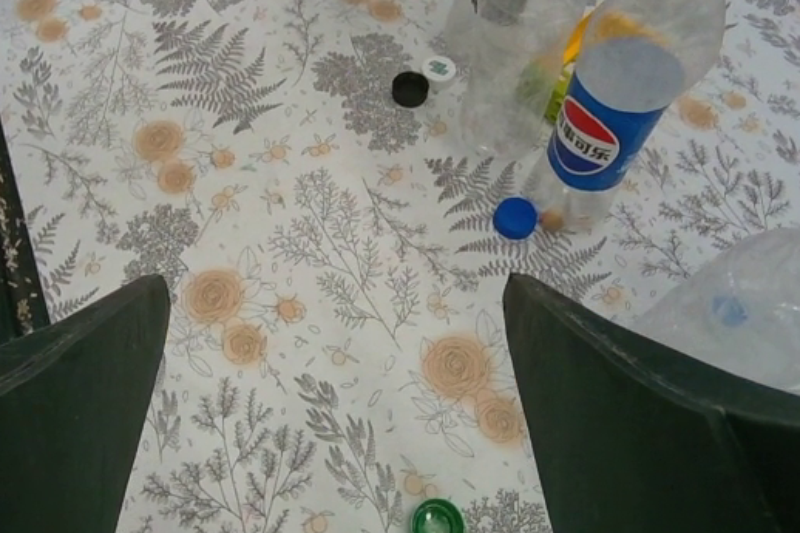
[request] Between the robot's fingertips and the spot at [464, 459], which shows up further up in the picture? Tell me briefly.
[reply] The robot's fingertips are further up in the picture.
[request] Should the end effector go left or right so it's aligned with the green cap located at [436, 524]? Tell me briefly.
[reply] Right, no doubt.
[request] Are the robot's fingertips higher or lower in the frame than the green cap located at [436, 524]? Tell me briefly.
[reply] The robot's fingertips are higher in the frame.
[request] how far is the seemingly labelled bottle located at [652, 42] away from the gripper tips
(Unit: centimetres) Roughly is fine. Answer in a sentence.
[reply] The seemingly labelled bottle located at [652, 42] is 23cm away.
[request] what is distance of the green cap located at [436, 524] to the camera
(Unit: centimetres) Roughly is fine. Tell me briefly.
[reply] Around 35cm.
